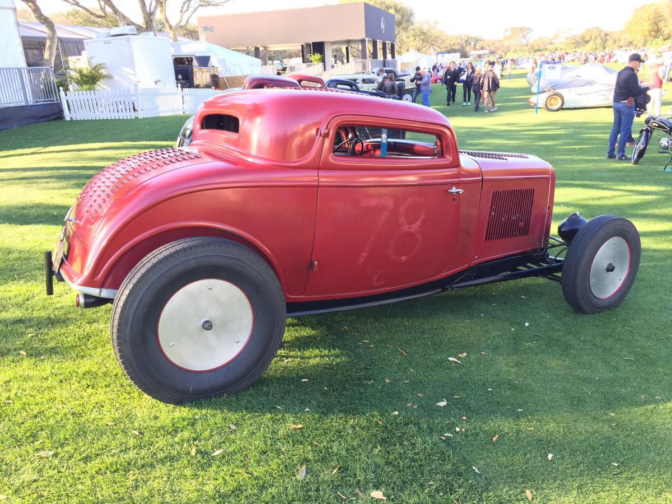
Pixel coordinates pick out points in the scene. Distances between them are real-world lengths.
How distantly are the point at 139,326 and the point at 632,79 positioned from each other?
10.3m

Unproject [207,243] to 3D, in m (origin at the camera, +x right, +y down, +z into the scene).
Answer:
(-0.71, -0.04, 2.75)

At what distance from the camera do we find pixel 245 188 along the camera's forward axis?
2904 mm

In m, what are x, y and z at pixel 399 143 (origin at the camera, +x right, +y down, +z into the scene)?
(0.53, -0.90, 4.18)

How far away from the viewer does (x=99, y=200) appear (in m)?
2.98

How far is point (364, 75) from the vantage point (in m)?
25.1

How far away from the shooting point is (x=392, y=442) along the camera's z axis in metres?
2.69

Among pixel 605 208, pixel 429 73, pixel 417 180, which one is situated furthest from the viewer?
pixel 429 73

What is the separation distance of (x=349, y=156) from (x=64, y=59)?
95.7ft

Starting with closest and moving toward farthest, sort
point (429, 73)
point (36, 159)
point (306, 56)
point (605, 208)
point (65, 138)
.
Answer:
point (605, 208)
point (36, 159)
point (65, 138)
point (429, 73)
point (306, 56)

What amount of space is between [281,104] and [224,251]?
100 centimetres

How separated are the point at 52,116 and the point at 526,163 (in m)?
19.1

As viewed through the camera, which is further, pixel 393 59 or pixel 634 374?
pixel 393 59

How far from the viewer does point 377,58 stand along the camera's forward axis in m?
52.3

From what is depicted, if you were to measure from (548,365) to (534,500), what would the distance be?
4.31 feet

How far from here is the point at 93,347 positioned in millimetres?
3518

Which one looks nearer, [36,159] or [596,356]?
[596,356]

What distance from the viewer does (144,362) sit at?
2.70 metres

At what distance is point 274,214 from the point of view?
3.00 metres

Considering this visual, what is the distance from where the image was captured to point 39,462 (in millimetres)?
2449

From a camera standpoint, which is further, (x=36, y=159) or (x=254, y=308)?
(x=36, y=159)

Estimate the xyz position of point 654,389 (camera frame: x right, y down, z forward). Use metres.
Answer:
(2.05, 0.88, 3.21)

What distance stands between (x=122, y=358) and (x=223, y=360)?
21.8 inches
